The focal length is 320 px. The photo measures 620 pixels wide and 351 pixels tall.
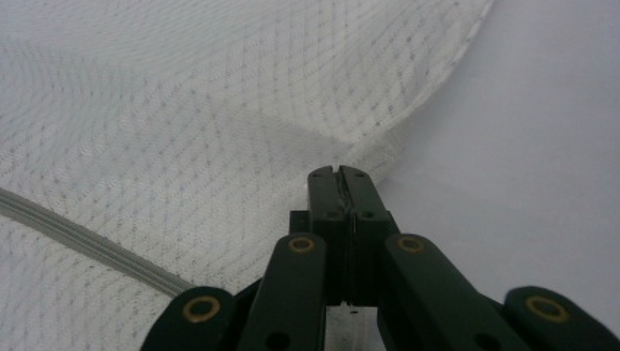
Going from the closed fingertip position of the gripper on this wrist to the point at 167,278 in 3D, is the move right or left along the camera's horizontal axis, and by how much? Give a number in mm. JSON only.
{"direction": "left", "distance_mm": 59}

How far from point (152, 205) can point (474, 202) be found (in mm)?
134

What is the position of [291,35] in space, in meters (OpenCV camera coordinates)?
(-0.009, -0.071, 0.162)

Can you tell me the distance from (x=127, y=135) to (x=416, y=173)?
0.135m

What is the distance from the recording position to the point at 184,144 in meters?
0.145

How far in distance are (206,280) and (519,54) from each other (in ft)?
0.561

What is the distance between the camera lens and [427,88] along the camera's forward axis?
0.432 feet

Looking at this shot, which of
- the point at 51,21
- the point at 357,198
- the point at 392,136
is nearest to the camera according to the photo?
the point at 357,198

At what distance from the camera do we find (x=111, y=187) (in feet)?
0.463

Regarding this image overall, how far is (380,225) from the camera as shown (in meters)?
0.076

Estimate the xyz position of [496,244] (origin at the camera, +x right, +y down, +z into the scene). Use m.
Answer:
(0.074, 0.028, 0.126)

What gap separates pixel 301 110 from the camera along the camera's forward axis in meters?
0.138

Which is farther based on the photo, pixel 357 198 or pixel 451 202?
pixel 451 202

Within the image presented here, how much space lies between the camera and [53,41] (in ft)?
0.620

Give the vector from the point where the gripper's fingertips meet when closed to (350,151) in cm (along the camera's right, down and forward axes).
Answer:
(0.7, -1.6, 0.9)

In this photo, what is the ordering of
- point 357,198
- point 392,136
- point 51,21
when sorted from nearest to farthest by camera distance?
point 357,198
point 392,136
point 51,21

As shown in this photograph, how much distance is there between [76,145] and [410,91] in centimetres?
16.0

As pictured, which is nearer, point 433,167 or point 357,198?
point 357,198

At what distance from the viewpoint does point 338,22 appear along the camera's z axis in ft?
0.536

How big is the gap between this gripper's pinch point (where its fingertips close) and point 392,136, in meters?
0.032

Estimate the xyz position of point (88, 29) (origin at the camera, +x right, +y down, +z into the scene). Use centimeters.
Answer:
(-13.3, -8.7, 19.0)

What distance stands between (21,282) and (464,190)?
17.8 centimetres

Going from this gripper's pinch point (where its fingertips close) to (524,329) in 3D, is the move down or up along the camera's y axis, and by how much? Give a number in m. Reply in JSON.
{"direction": "down", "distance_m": 0.019}

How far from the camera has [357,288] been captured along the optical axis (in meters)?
0.077

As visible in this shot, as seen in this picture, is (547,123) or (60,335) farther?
(547,123)

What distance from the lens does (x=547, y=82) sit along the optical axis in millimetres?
146
